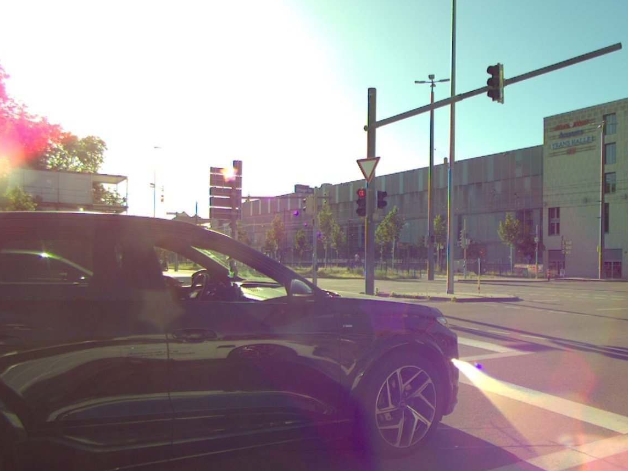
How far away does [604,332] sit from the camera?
9761 millimetres

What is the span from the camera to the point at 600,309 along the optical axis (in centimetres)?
1383

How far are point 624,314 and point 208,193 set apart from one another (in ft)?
81.7

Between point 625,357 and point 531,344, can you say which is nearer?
point 625,357

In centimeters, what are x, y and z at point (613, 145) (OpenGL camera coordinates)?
(3659, 1056, -6437)

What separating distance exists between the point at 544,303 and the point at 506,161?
67.0 metres

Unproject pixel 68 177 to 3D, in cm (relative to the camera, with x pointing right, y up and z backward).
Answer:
(-2036, 459, -4654)

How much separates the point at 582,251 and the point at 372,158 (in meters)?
60.6

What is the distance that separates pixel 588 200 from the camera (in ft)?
219

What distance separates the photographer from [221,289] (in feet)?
15.9

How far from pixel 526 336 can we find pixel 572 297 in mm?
10501

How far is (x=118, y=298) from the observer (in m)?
3.04

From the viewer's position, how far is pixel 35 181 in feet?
149

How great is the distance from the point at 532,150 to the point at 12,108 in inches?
2457

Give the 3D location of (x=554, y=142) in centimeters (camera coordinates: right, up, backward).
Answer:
(3212, 1190, -7082)

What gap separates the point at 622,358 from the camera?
7401mm

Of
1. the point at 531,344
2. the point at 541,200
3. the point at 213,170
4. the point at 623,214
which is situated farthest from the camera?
the point at 541,200

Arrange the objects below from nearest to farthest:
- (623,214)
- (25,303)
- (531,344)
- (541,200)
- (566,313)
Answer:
(25,303) → (531,344) → (566,313) → (623,214) → (541,200)

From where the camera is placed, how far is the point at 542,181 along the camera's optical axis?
238 ft

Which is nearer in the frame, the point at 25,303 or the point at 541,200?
the point at 25,303

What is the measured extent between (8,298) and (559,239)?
70.5 metres

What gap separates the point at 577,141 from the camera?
224 feet
